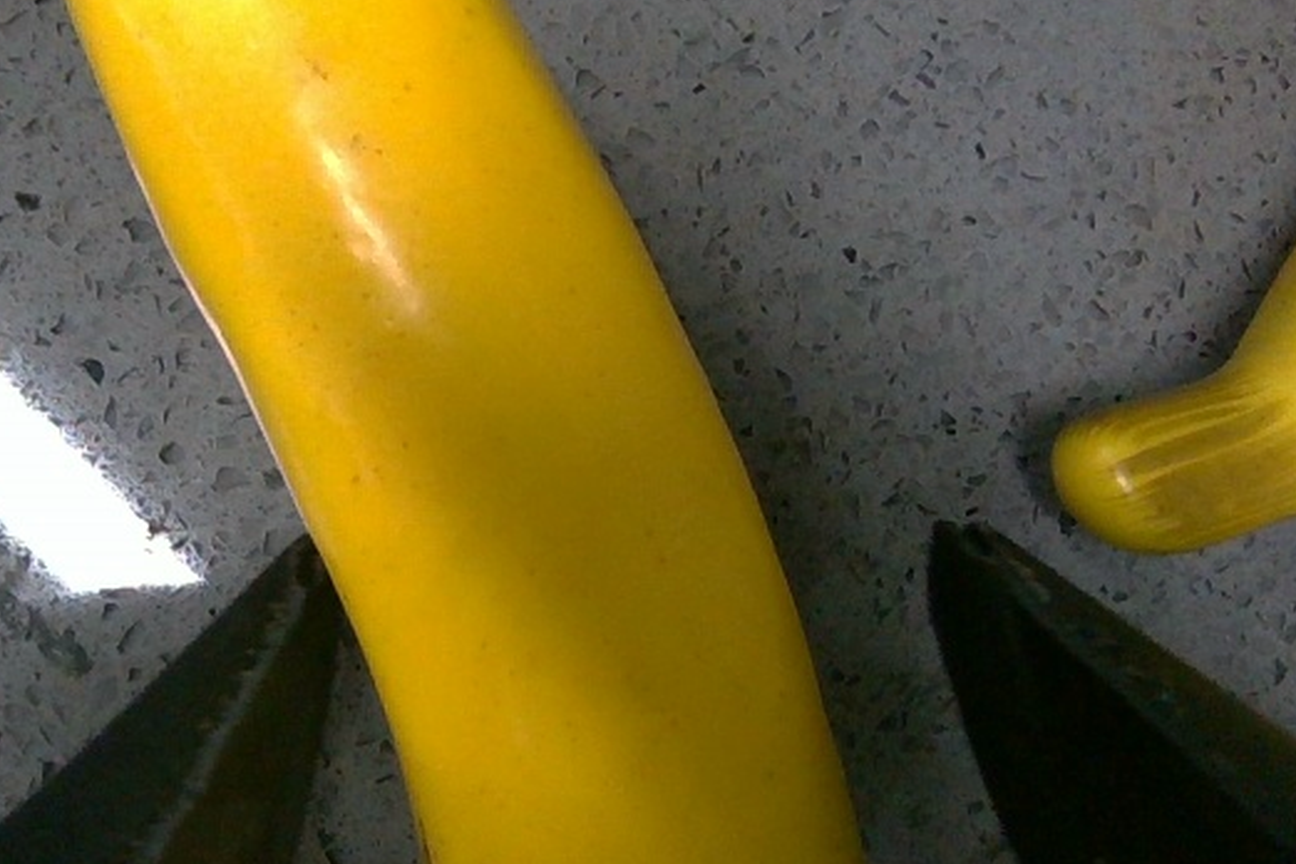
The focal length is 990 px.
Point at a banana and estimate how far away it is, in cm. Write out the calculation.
Location: (403, 237)
Endpoints: (252, 401), (639, 243)
Apparent span = sqrt((639 - 252)^2 + (401 - 243)^2) = 418 px
Physical span: about 3.5 cm
Depth = focal length * physical span / apparent span = 990 * 3.5 / 418 = 8.3 cm
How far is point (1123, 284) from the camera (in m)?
0.130
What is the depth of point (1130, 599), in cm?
12.6
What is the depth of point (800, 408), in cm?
12.1
